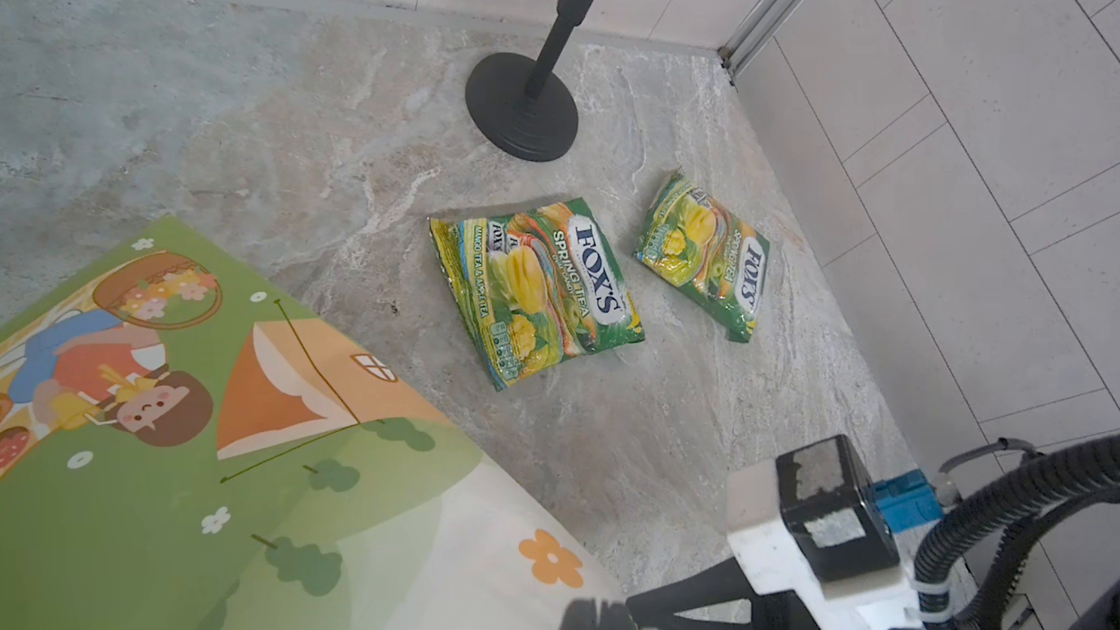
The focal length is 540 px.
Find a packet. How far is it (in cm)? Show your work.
Pixel: (530, 270)
Edge pixels: (513, 214), (564, 359)
Size in pixels = √((564 - 513)² + (359 - 214)²) = 154 px
Actual size ≈ 11.9 cm
Depth = focal length · actual size / size in pixels = 540 · 11.9 / 154 = 41.7 cm
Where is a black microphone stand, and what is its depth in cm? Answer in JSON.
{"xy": [520, 100], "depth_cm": 51.8}
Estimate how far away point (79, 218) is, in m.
0.326
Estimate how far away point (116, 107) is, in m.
0.360
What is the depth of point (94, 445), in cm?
18.9
